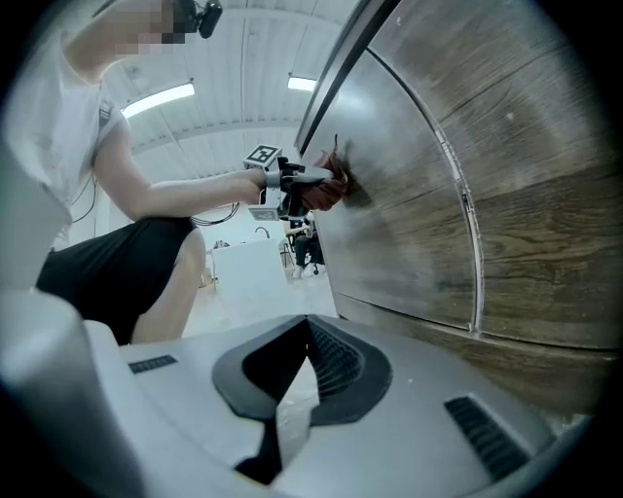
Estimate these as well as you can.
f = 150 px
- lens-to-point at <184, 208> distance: 0.25 metres.
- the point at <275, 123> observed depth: 2.31 metres.
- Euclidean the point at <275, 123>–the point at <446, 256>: 3.32 metres.
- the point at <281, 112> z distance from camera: 2.15 metres.
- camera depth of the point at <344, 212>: 0.33 metres.
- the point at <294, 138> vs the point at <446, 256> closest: The point at <446, 256>.
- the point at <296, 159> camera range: 3.82 metres.
